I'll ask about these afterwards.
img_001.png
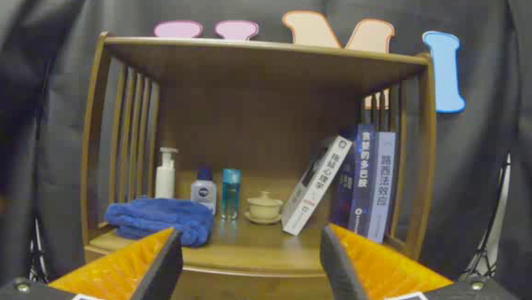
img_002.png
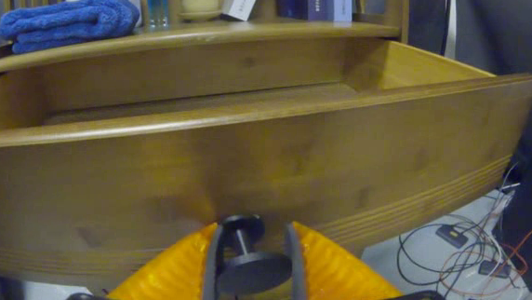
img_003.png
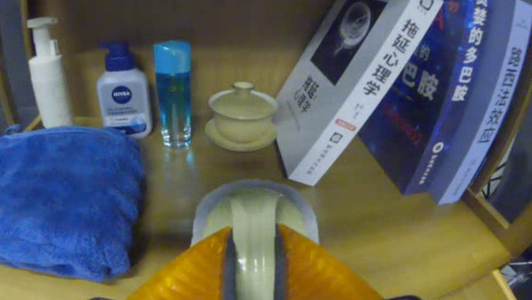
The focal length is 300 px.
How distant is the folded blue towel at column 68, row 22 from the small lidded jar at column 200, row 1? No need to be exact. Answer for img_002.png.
0.26 meters

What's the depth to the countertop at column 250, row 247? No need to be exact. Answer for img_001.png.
0.53 meters

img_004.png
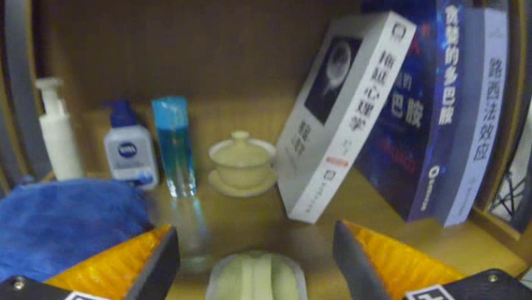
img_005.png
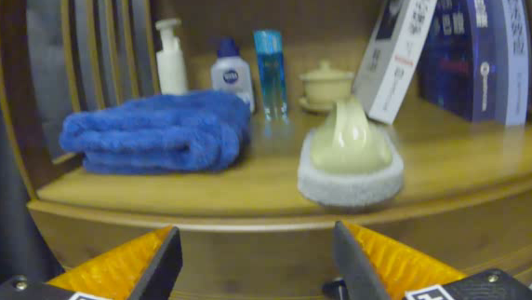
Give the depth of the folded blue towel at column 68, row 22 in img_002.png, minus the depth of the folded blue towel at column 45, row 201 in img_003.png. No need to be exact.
0.09 meters

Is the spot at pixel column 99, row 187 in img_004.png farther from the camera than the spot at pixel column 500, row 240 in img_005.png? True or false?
True

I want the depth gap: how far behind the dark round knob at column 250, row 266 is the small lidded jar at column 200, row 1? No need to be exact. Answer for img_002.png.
0.35 meters

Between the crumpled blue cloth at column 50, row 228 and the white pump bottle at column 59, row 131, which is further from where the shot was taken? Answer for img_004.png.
The white pump bottle

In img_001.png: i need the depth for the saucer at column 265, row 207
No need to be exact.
0.66 meters

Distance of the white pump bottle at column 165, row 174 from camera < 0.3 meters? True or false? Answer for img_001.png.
False

